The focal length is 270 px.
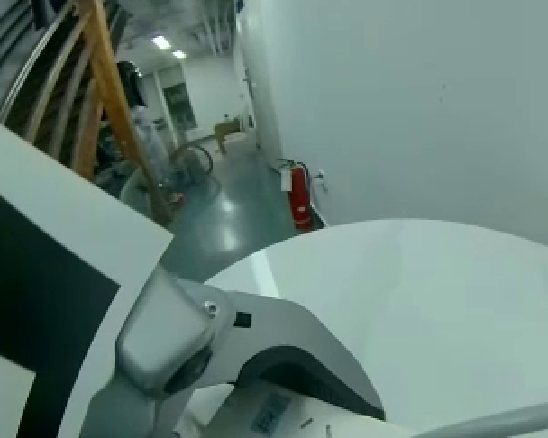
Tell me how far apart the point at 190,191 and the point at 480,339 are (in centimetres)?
344.8

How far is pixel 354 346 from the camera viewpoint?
0.188m

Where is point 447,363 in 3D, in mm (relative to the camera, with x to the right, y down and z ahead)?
(119, 98, 144)

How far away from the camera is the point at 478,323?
0.534 ft

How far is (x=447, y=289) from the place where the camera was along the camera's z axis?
0.206 metres

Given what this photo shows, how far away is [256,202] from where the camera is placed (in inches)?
102.35

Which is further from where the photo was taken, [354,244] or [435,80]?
[435,80]

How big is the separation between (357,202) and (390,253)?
82.5 centimetres

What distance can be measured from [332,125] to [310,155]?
480mm

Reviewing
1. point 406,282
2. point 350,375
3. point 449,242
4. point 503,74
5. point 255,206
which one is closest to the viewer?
point 350,375

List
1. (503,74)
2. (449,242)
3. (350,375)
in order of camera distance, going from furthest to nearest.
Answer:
(503,74) > (449,242) > (350,375)

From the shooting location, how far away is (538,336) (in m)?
0.129

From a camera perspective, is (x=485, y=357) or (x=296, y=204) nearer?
(x=485, y=357)

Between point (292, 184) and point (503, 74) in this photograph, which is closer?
point (503, 74)

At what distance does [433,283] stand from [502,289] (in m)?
0.068

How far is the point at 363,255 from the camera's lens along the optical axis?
0.948 feet

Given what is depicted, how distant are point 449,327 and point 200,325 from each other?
0.194 m

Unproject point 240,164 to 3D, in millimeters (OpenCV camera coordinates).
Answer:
(-435, -696, 3829)

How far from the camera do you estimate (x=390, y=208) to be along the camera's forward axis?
784 millimetres

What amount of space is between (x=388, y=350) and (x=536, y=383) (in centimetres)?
11.6

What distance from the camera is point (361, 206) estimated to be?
1.035 m

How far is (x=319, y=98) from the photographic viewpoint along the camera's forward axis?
1241mm

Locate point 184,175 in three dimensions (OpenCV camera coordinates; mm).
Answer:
(-1032, -515, 3443)
